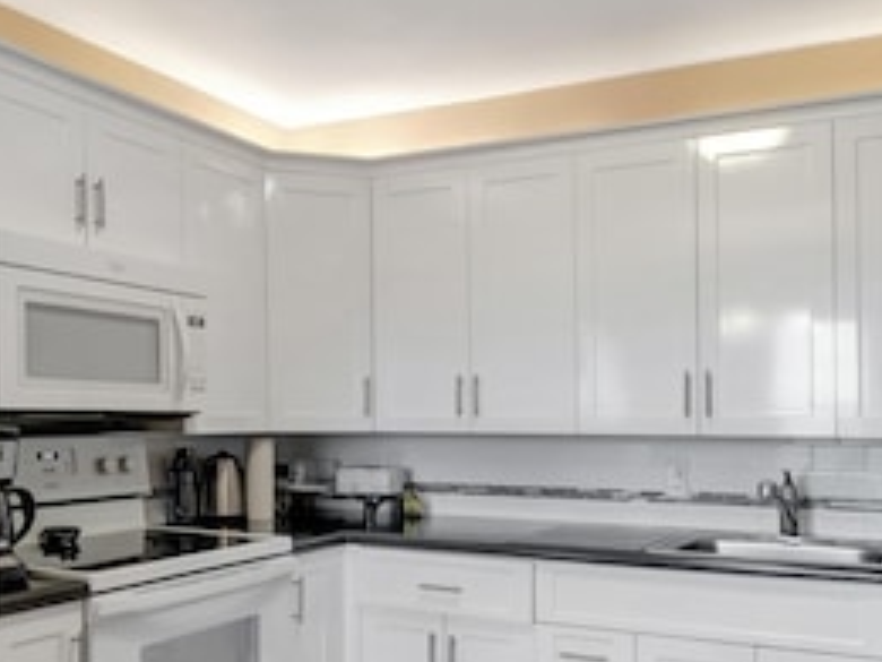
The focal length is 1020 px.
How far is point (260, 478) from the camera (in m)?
3.71
